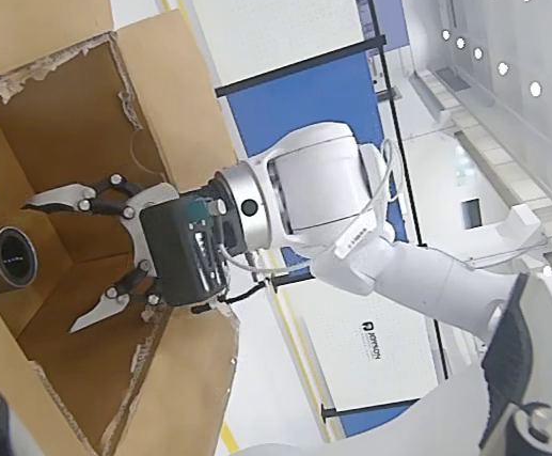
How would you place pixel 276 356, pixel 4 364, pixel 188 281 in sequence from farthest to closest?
pixel 276 356 > pixel 188 281 > pixel 4 364

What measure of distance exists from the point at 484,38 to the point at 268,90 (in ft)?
17.719

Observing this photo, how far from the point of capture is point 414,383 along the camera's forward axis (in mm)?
3872

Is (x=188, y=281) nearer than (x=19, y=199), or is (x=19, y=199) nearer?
(x=188, y=281)

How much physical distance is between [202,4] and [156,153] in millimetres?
2833

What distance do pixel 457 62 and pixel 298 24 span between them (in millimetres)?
5291

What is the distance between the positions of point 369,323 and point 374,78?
1.737 m

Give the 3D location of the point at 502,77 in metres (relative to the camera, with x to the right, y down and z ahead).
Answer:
(3.195, -2.123, 7.314)

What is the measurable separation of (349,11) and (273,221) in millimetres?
2863

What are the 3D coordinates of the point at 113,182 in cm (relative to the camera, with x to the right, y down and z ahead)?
(-13.1, -3.7, 41.4)

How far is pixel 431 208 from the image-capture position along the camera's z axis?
676.1cm

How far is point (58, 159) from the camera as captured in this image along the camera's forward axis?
0.539 meters

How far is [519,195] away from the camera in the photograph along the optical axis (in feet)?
21.618

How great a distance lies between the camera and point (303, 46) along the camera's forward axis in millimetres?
3100

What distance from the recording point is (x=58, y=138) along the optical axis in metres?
0.526

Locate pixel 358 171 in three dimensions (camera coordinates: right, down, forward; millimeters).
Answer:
(70, -48, 439)

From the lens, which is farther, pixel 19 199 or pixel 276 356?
pixel 276 356

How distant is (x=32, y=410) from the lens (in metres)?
0.268

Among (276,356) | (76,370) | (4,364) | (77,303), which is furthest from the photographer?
(276,356)

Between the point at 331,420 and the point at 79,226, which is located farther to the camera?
the point at 331,420

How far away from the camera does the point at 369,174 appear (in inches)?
17.65

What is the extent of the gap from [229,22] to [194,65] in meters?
2.682

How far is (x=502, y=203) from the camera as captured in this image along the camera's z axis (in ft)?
22.107
